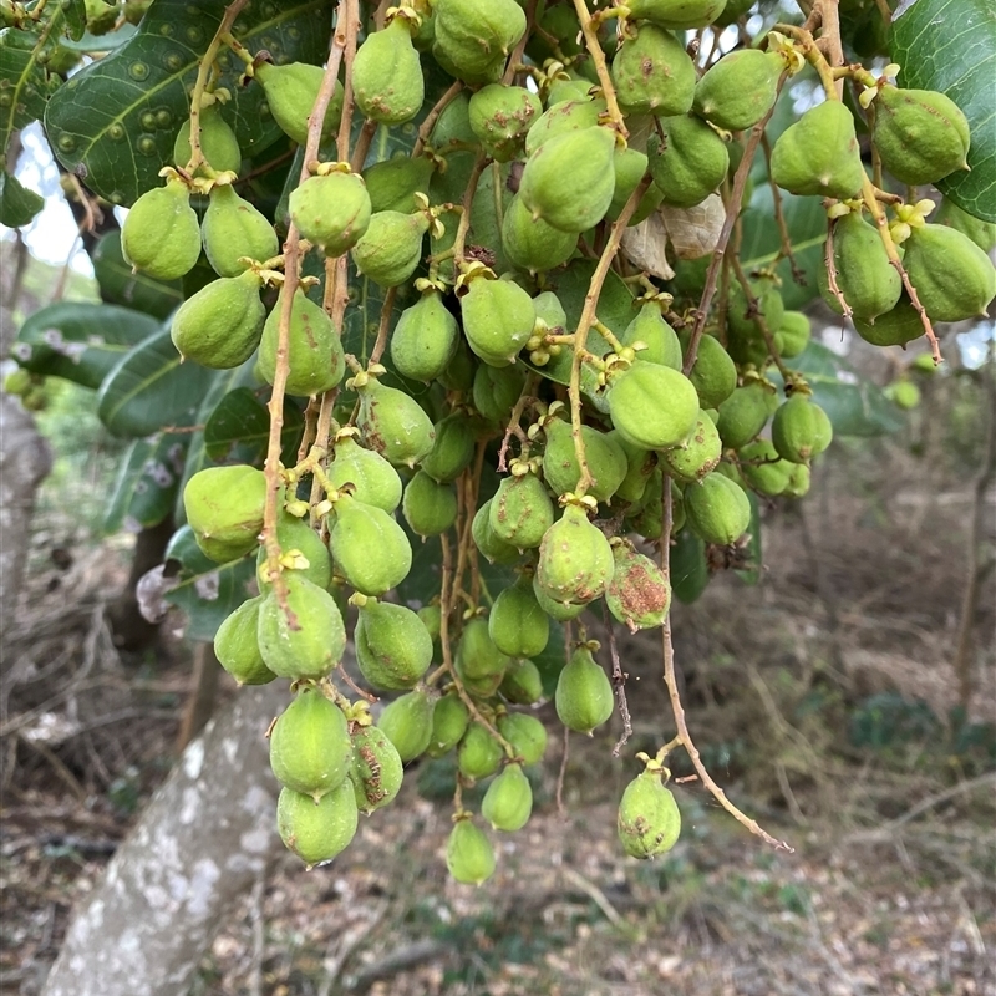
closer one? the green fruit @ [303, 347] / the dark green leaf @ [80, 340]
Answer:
the green fruit
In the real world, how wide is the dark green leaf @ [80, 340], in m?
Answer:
~0.033m
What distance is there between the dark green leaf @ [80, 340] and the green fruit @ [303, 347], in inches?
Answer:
~11.2in
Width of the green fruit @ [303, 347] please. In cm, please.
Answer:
~1.6cm
